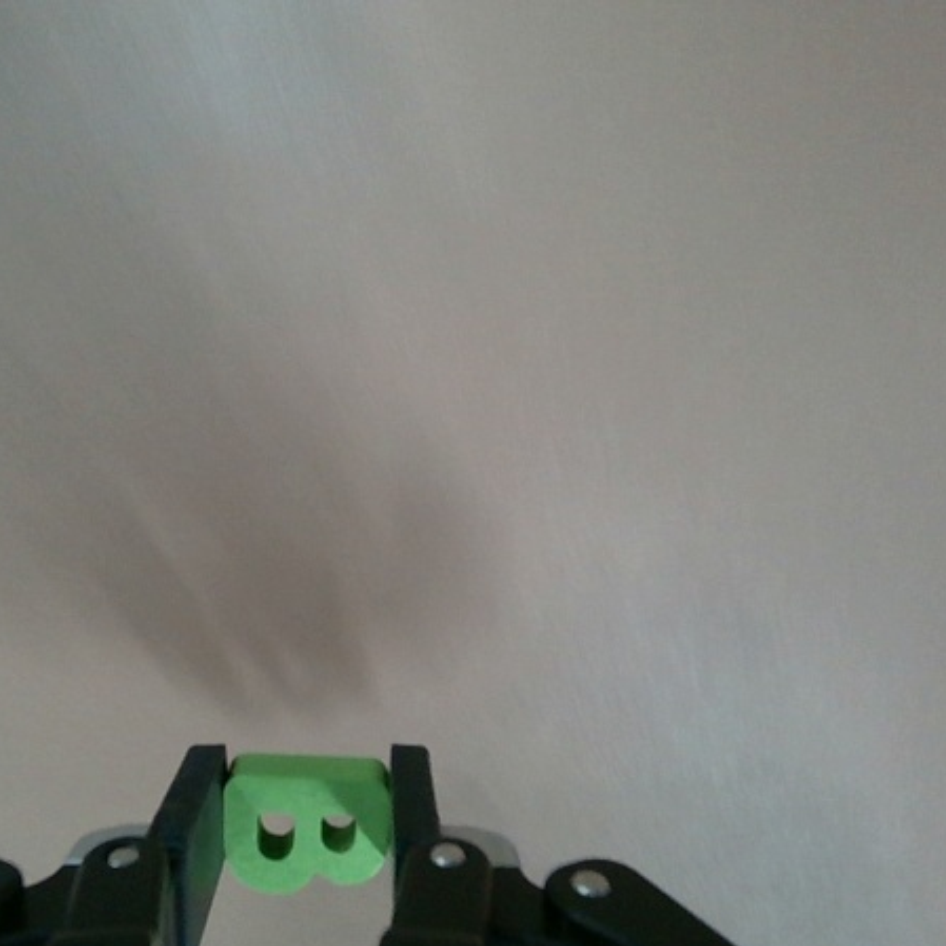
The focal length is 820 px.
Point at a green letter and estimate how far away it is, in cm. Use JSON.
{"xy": [302, 824], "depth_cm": 14.8}
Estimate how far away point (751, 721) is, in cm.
18.9
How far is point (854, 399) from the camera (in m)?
0.177
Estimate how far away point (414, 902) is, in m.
0.105
